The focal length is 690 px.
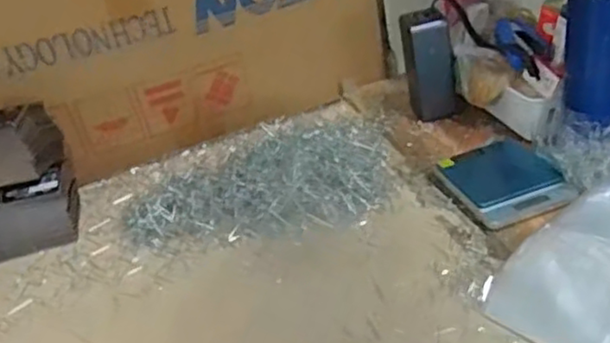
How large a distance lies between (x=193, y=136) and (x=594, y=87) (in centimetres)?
49.7

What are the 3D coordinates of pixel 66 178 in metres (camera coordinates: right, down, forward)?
(-0.260, 0.008, 0.774)

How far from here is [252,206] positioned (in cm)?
72.8

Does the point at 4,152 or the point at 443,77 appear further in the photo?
the point at 443,77

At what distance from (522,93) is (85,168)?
1.732 ft

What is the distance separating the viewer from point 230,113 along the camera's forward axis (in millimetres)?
907

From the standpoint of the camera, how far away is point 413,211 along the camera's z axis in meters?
0.701

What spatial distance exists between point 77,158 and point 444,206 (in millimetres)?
446

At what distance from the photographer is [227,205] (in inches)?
28.70

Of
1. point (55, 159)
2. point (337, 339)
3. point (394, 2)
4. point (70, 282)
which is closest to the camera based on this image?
point (337, 339)

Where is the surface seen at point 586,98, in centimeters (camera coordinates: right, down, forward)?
(28.2, -7.4, 67.0)

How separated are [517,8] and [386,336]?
474 mm

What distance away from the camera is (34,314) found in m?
0.666

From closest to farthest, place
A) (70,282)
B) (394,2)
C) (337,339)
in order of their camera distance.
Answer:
(337,339) < (70,282) < (394,2)

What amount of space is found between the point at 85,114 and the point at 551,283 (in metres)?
0.563

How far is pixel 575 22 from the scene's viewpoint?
2.130ft

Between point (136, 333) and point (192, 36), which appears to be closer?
point (136, 333)

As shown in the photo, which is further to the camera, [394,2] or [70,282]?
[394,2]

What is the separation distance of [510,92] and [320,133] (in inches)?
9.01

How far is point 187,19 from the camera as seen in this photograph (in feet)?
2.669

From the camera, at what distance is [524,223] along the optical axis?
642mm

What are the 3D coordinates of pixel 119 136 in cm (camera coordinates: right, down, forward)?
(-22.6, -4.2, 86.4)

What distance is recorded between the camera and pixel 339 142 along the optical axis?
0.701m
